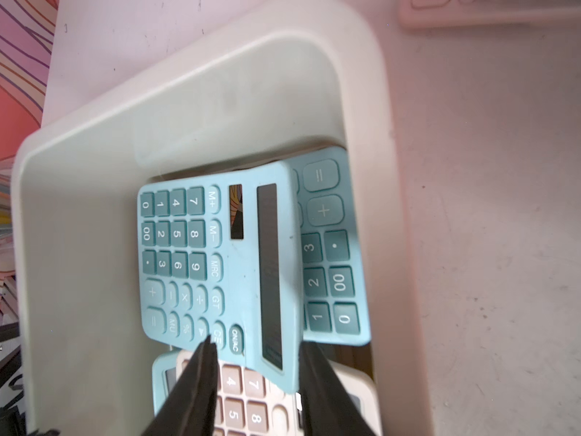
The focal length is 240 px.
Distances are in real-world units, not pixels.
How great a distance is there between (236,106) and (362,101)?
67mm

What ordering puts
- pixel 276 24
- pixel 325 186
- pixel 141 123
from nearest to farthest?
pixel 276 24, pixel 141 123, pixel 325 186

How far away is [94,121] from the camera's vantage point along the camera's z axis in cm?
11.5

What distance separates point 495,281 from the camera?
0.18 m

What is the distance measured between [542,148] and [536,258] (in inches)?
2.52

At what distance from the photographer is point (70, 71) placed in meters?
0.34

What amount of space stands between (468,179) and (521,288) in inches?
2.83

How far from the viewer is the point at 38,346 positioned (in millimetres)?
141

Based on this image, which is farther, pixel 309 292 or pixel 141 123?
pixel 309 292

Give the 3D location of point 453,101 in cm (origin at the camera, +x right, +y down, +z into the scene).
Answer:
(11.2, -7.5, 18.4)

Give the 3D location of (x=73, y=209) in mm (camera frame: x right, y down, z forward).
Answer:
(-164, -6, 167)

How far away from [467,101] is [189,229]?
21.2 cm

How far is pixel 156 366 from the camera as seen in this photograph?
7.48 inches

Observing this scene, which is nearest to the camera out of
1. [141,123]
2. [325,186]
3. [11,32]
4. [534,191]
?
[141,123]

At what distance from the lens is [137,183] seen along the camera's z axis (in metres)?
0.20

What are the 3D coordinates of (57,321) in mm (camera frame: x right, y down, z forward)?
(-162, 67, 151)

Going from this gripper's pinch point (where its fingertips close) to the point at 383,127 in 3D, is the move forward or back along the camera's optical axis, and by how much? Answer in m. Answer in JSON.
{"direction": "back", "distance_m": 0.023}

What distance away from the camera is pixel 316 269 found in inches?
6.08

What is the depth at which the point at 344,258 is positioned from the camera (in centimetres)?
14.9

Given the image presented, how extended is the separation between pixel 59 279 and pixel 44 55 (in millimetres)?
478

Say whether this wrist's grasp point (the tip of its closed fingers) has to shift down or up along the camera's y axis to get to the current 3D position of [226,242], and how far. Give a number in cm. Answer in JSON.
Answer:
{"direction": "up", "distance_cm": 3.5}

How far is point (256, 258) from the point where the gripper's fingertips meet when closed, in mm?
59

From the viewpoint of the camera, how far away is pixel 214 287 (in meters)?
0.16

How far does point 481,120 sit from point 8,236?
38.4 centimetres

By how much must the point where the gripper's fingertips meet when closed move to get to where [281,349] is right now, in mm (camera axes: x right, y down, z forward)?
(5, 17, 39)

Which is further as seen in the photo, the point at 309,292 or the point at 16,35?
the point at 16,35
